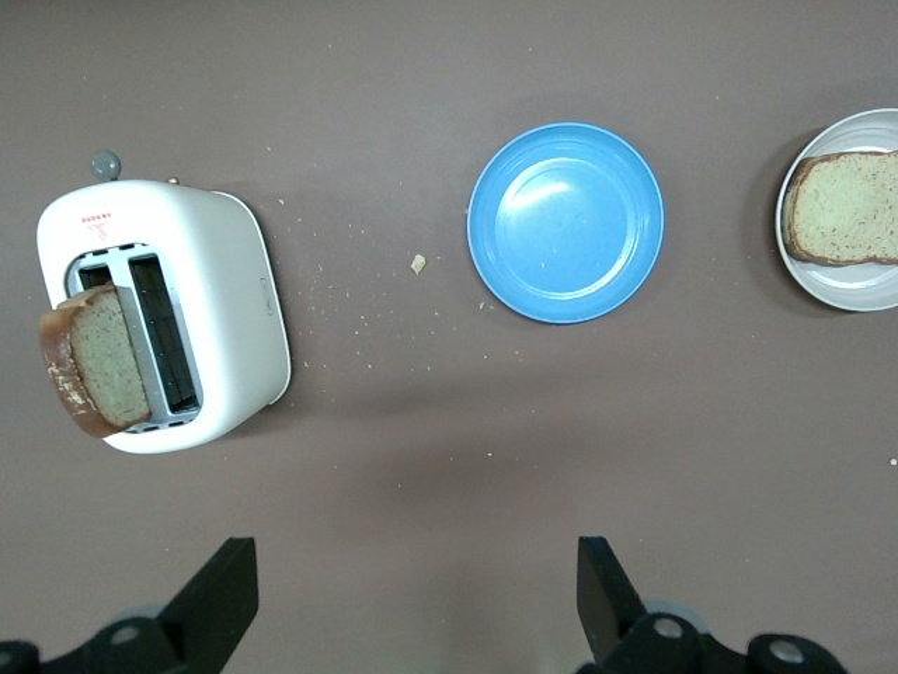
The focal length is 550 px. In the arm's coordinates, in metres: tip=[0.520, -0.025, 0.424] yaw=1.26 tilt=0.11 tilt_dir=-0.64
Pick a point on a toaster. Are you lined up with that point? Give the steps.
Toaster: pixel (232, 287)
Where the gripper would land: (457, 325)
Offset right in the picture ≈ -0.192 m
Offset up in the picture ≈ 0.056 m
Picture right, in the arm's axes = (cos(yaw), sin(yaw)) = (cos(1.26), sin(1.26)) = (0.306, 0.952)
Picture up, in the arm's axes = (-sin(yaw), cos(yaw)) = (-0.952, 0.306)
Move = offset right × picture right + offset up × picture up = -0.192 × (0.306, 0.952) + 0.056 × (-0.952, 0.306) = (-0.112, -0.166) m
Target = tip + move = (0.520, -0.025) + (-0.112, -0.166) = (0.408, -0.191) m
Length of the move = √((-0.112)² + (-0.166)²) = 0.200 m
Lined up (within 0.02 m)? 0.200 ≥ 0.02, so no
